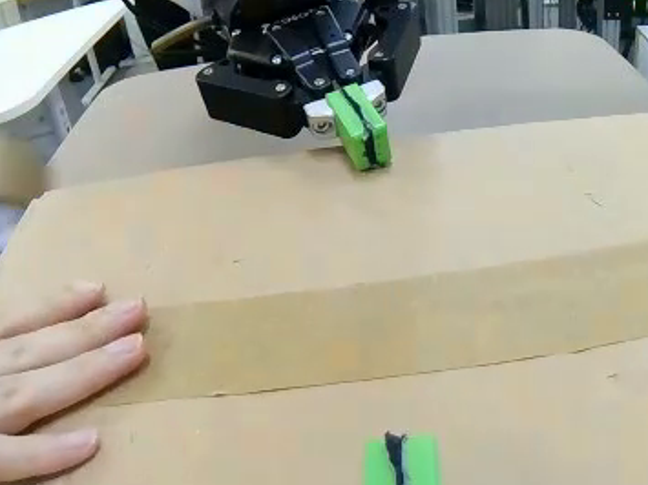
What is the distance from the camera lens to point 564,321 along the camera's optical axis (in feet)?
0.67

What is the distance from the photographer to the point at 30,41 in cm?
115.0

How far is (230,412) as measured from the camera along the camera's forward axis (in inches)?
7.72

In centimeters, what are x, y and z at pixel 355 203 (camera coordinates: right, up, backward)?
(1.3, 1.7, -28.1)

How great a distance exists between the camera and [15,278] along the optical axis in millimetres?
272

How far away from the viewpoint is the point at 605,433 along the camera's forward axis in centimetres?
16.6

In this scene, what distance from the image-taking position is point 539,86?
1.985 feet

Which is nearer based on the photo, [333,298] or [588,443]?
[588,443]

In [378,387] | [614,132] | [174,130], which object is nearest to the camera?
[378,387]

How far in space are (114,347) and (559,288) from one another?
15.4cm

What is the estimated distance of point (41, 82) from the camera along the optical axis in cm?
89.7

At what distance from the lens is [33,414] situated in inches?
7.87

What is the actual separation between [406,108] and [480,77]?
0.10 m

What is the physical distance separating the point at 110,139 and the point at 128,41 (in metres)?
3.58

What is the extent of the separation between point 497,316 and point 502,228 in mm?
50

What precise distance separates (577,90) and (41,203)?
48.5 centimetres

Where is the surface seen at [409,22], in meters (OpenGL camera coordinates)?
(0.044, 0.117, -0.337)

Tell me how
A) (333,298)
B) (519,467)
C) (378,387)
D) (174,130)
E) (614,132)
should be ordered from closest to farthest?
1. (519,467)
2. (378,387)
3. (333,298)
4. (614,132)
5. (174,130)

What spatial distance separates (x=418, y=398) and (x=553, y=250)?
0.278 feet

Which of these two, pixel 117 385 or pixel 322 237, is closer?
pixel 117 385

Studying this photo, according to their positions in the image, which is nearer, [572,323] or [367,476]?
[367,476]

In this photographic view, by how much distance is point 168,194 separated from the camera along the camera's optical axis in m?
0.31

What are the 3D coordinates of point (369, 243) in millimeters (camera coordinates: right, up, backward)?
(18, 0, -255)
